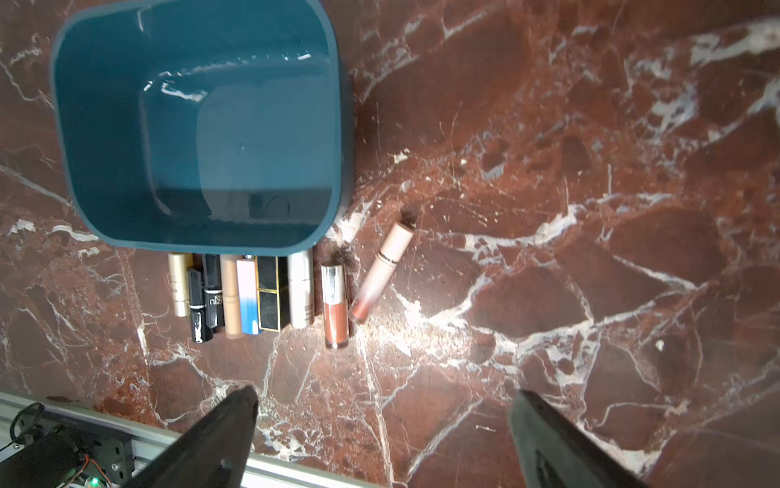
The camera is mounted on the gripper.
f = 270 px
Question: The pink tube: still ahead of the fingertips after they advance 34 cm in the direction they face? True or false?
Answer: false

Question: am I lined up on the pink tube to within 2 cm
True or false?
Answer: false

